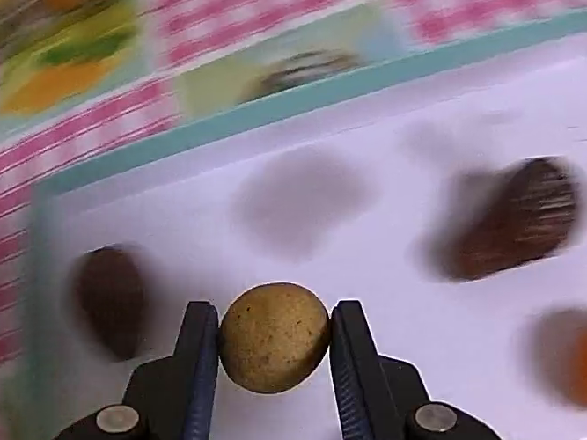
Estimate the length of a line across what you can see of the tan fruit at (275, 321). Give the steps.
Real span ≈ 2.5 cm
Edge pixels: (275, 282), (275, 393)
Apparent span = 393 − 282 = 111 px
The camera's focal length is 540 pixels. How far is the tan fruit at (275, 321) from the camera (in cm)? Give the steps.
Distance from the camera = focal length × real span / apparent span = 540 × 2.5 / 111 = 12.2 cm
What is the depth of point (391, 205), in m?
0.210
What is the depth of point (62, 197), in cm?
23.5
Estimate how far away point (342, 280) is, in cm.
20.0
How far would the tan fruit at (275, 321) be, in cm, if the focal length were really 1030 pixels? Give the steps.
Distance from the camera = focal length × real span / apparent span = 1030 × 2.5 / 111 = 23.2 cm
